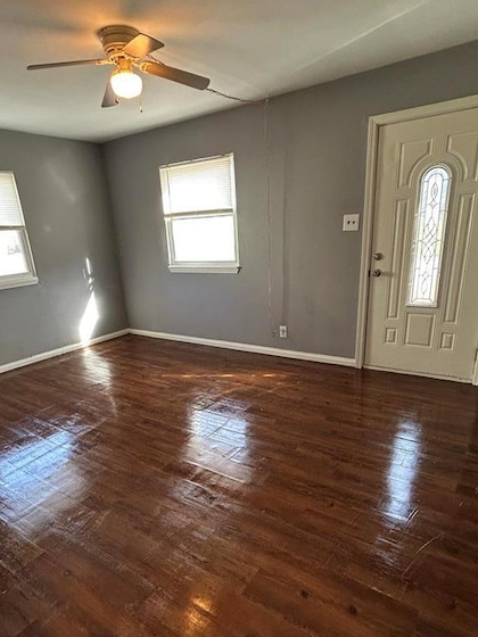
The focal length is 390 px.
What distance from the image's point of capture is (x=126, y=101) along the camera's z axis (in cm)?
360

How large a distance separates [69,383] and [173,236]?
84.2 inches

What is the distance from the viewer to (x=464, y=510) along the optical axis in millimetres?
1812

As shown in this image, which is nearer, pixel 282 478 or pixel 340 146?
pixel 282 478

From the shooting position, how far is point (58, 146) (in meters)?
4.72

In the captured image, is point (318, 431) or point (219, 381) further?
point (219, 381)

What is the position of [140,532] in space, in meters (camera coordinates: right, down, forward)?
(-0.48, 1.05, 1.75)

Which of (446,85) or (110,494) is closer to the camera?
(110,494)

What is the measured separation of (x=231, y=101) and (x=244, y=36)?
1.30 metres

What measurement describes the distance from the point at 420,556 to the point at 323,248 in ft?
9.01

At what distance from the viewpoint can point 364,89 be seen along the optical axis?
336 cm

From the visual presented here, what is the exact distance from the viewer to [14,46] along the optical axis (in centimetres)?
251

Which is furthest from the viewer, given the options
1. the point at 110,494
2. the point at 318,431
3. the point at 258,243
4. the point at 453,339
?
the point at 258,243

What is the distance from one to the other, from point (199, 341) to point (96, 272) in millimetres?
1661

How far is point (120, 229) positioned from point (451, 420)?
14.6 ft

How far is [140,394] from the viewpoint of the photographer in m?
3.41

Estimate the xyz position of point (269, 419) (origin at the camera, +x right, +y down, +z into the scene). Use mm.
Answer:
(221, 769, 2817)

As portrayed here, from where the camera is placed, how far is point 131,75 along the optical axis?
2.38 m

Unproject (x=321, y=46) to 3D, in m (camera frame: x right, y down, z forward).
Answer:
(0.53, -1.72, 2.83)

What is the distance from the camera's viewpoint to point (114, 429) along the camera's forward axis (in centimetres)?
279

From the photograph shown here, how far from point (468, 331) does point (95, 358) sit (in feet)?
12.5

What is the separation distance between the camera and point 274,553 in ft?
5.24

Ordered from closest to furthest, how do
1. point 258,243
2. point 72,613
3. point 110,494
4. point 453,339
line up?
1. point 72,613
2. point 110,494
3. point 453,339
4. point 258,243
